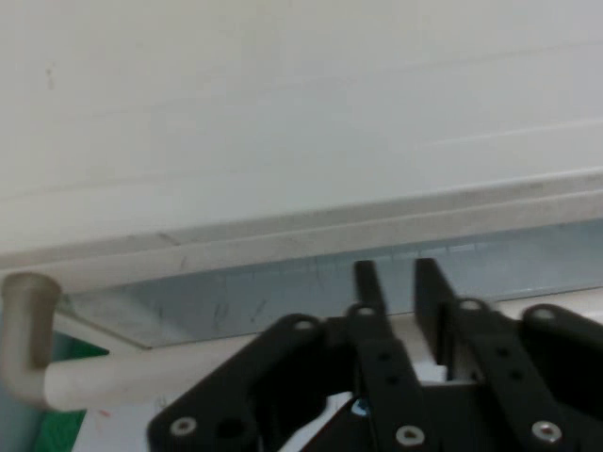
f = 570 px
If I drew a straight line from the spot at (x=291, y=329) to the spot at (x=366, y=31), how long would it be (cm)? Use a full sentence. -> The Euclidean distance from the spot at (x=291, y=329) to the spot at (x=366, y=31) measures 13.7 cm.
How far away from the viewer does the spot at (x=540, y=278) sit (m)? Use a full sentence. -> The z-distance from the camera to the spot at (x=540, y=278) is 0.470 m.
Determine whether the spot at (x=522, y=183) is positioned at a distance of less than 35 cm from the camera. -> Yes
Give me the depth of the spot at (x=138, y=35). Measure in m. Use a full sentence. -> Measured from the camera, the spot at (x=138, y=35) is 0.237 m away.
